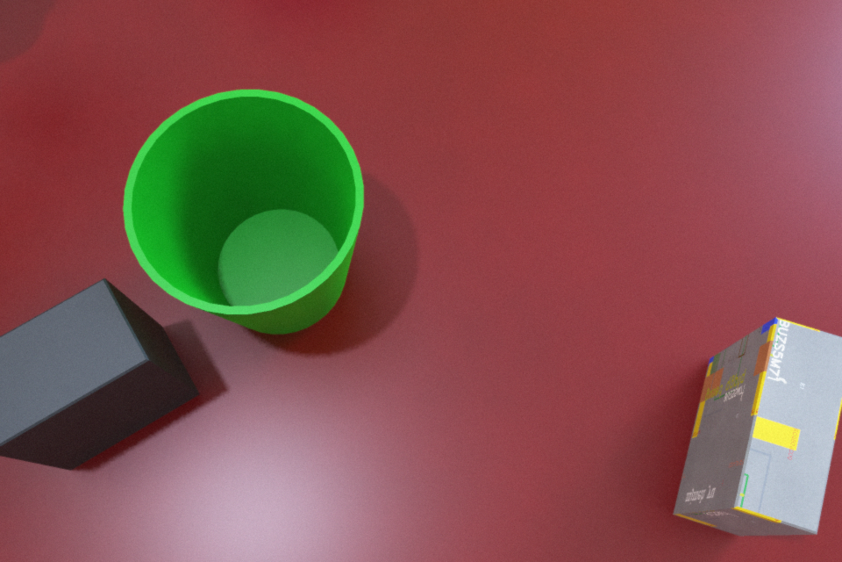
Which is farther away in this picture, the box at (85, 378) or the spot at pixel (29, 466)? Reply in plain English.
The spot at pixel (29, 466) is the farther one.

Is the distance from the camera to the spot at pixel (397, 293) greater than the distance to the spot at pixel (836, 381)?
Yes.

Distance of the cup at (247, 209) from the lens? Reply in plain English.
About 42.1 centimeters.

How far do you reckon the cup at (247, 209) is from the box at (85, 378)? Reply in plain English.
Looks like 12.2 centimeters.

Depth reading at the spot at pixel (131, 411)? Reply in plain English.
Somewhere near 37.3 centimeters.

